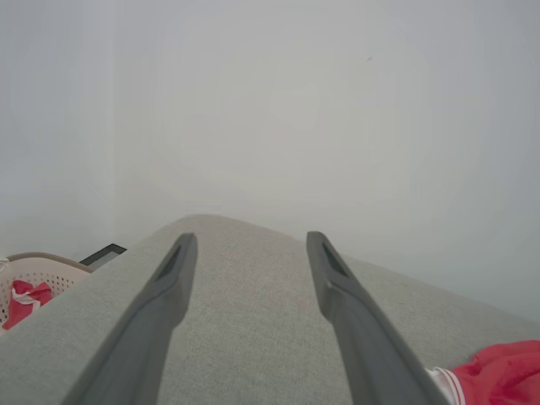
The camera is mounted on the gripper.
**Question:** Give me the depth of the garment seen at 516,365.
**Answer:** 266 mm

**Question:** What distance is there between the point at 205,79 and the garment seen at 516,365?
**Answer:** 661 mm

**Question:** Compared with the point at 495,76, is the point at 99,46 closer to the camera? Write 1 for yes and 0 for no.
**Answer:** 0

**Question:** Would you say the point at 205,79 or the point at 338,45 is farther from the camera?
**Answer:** the point at 205,79

